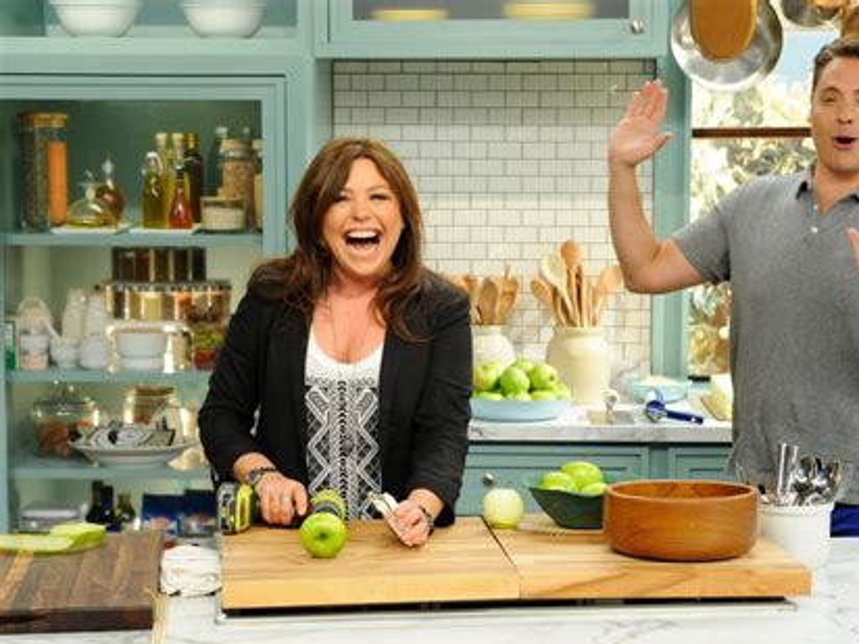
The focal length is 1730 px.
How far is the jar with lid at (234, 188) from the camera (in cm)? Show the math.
Edge pixels: (248, 138), (247, 228)
Real span across the view ≈ 26.3 cm
Span in pixels = sqrt((248 - 247)^2 + (228 - 138)^2) = 90 px
Depth = focal length * real span / span in pixels = 1730 * 26.3 / 90 = 505.5 cm
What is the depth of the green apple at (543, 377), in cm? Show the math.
Edge pixels: (528, 376), (558, 376)
Real span across the view ≈ 8.4 cm
Span in pixels = 558 - 528 = 30 px
Depth = focal length * real span / span in pixels = 1730 * 8.4 / 30 = 484.4 cm
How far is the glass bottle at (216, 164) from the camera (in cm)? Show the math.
Edge pixels: (220, 125), (210, 196)
Real span across the view ≈ 21.0 cm
Span in pixels = sqrt((220 - 210)^2 + (196 - 125)^2) = 72 px
Depth = focal length * real span / span in pixels = 1730 * 21.0 / 72 = 504.6 cm
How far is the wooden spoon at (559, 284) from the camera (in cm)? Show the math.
Edge pixels: (552, 253), (566, 325)
Real span across the view ≈ 22.2 cm
Span in pixels = sqrt((566 - 552)^2 + (325 - 253)^2) = 73 px
Depth = focal length * real span / span in pixels = 1730 * 22.2 / 73 = 526.1 cm
